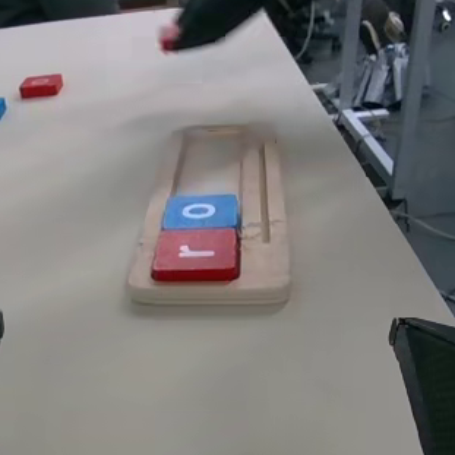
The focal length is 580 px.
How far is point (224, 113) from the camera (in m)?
0.369
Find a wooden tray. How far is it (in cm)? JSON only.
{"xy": [264, 283], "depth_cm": 20.7}
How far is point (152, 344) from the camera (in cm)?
19.7
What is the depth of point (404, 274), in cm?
21.3
